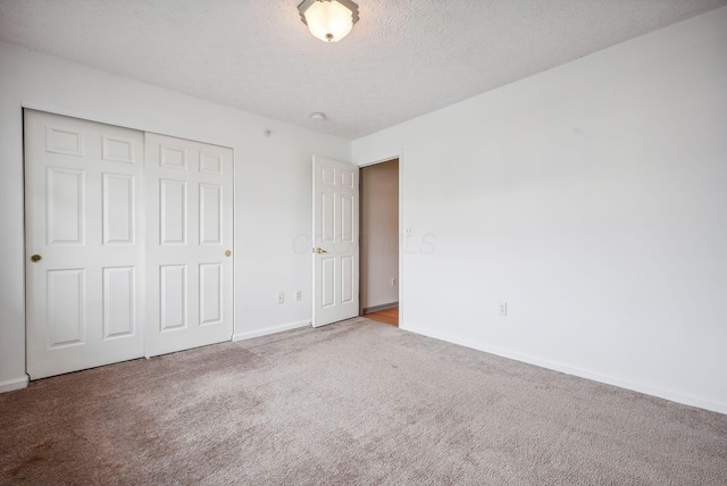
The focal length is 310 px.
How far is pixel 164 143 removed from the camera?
9.60ft

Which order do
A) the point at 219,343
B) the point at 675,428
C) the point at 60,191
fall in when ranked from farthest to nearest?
the point at 219,343, the point at 60,191, the point at 675,428

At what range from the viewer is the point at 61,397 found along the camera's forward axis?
213cm

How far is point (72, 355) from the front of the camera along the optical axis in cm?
253

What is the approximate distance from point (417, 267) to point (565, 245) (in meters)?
1.55

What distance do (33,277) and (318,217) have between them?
8.34 feet

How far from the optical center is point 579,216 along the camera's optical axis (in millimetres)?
2482

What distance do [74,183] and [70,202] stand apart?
16 cm

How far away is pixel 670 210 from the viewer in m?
2.11

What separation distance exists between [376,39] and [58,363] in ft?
11.5

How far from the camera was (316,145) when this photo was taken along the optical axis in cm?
407

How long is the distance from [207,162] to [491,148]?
285 centimetres

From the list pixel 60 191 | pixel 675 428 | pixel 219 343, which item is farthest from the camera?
pixel 219 343

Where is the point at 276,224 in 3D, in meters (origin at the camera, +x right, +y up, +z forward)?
(-1.03, 0.22, 3.68)

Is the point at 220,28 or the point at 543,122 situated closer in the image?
the point at 220,28

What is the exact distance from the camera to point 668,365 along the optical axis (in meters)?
2.12

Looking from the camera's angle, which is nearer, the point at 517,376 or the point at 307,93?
the point at 517,376

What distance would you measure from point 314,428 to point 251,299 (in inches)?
78.4

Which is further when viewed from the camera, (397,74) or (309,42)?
(397,74)

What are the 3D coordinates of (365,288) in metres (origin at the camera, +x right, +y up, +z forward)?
(0.03, -0.69, 4.64)

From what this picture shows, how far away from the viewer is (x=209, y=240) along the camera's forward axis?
320cm

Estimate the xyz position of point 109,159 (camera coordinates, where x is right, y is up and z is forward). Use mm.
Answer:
(-2194, 722, 2686)

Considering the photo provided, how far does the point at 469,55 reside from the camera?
7.91ft
